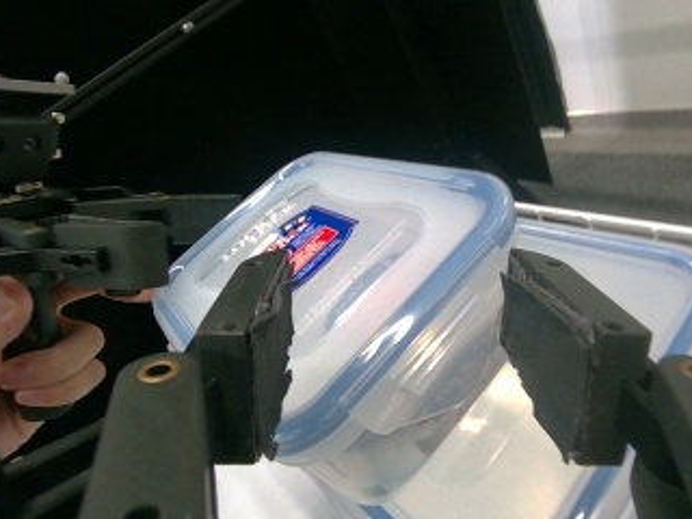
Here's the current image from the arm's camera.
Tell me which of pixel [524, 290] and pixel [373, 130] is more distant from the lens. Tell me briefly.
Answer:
Pixel [373, 130] lies farther out.
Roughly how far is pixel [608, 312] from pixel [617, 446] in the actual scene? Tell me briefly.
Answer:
The distance is about 2.1 centimeters.
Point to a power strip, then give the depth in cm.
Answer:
I don't see the power strip anywhere in the frame.
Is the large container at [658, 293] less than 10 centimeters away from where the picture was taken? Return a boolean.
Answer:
false
